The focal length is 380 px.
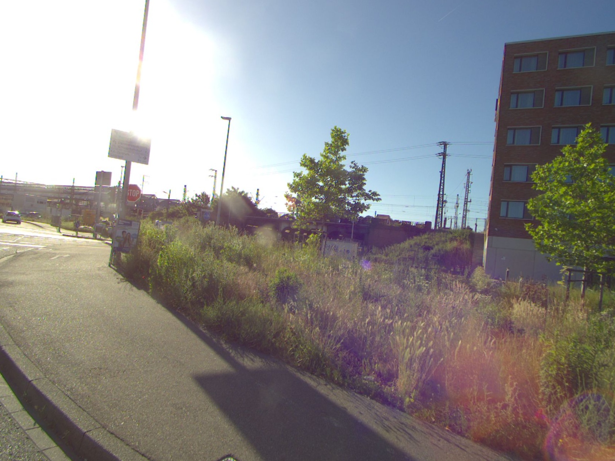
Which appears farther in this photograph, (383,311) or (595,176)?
(595,176)

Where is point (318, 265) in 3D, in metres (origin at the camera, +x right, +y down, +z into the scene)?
(0.31, 0.90, 10.03)

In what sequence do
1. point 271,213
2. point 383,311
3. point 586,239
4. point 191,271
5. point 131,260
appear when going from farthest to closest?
point 271,213
point 586,239
point 131,260
point 191,271
point 383,311

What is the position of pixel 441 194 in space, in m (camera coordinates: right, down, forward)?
(23.75, -6.21, 67.41)

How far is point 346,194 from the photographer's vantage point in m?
17.2

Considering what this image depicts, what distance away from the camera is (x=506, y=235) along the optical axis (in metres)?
31.8

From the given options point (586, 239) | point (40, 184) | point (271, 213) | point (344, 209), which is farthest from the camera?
point (271, 213)

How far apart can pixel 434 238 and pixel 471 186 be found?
36.1 meters

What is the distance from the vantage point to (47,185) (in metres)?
55.3

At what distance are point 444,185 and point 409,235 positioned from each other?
22.3 metres

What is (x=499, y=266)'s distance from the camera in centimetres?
3189

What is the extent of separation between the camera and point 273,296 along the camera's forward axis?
6056 millimetres

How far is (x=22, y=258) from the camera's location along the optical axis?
428 inches

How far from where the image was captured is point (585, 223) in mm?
10703

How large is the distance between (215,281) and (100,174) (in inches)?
1311

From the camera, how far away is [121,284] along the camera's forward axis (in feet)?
24.9

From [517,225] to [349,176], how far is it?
70.9 feet

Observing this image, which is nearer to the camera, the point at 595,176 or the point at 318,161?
the point at 595,176

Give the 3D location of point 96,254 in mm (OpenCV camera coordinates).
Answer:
(-7204, 806, 13006)

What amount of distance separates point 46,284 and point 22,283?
38cm

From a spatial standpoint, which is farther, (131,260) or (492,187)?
(492,187)

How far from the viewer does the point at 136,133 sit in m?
10.4

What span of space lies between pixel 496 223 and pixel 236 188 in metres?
46.4
